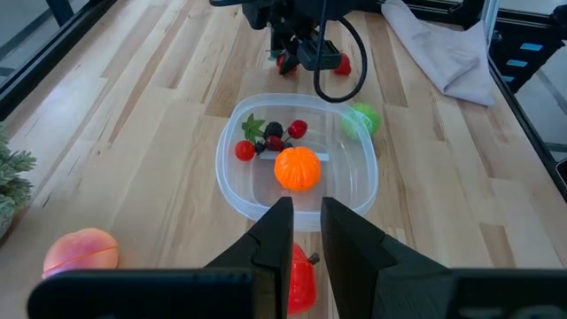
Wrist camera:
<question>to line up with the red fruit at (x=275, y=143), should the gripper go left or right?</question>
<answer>Left</answer>
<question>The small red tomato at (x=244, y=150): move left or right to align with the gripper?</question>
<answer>Right</answer>
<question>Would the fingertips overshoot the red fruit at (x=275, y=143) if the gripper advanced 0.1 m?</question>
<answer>No</answer>
